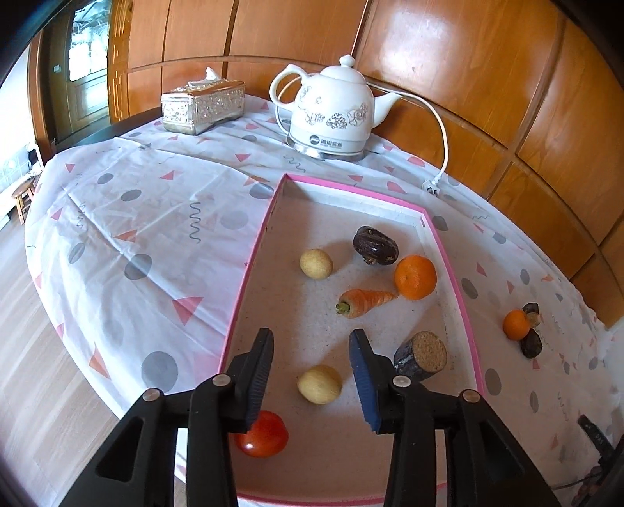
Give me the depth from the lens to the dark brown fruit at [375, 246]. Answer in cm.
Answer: 20.5 cm
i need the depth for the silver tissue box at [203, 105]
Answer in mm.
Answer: 355 mm
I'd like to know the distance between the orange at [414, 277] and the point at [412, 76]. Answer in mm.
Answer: 432 mm
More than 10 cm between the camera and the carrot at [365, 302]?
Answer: yes
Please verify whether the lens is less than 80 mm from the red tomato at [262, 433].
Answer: no
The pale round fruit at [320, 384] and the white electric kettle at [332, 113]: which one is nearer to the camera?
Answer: the pale round fruit
